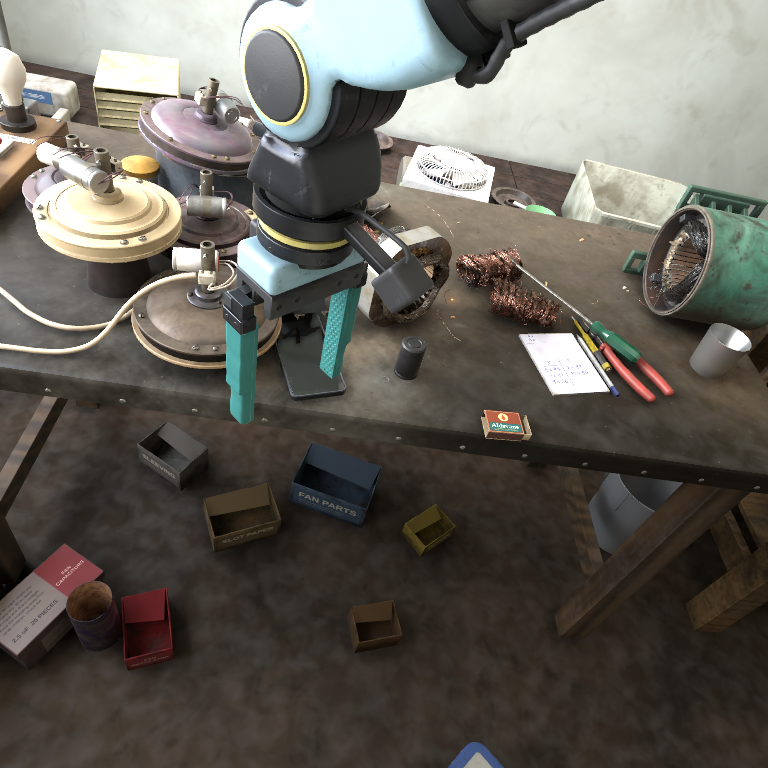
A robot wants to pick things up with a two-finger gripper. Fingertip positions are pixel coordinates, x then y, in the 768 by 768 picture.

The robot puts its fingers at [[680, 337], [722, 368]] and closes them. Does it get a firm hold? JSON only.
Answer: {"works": false, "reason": "slips"}

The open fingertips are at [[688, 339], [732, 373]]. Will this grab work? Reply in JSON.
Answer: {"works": true}

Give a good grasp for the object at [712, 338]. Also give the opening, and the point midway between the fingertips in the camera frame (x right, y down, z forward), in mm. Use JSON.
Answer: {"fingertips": [[693, 345], [734, 370]], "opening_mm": 72, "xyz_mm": [534, -42, 948]}

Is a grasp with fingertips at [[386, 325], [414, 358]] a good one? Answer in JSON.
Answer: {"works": false, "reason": "finger_hits_object"}

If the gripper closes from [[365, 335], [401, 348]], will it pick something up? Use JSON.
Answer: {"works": false, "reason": "finger_hits_object"}

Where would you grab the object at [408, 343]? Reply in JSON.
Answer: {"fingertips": [[390, 354], [428, 366]]}

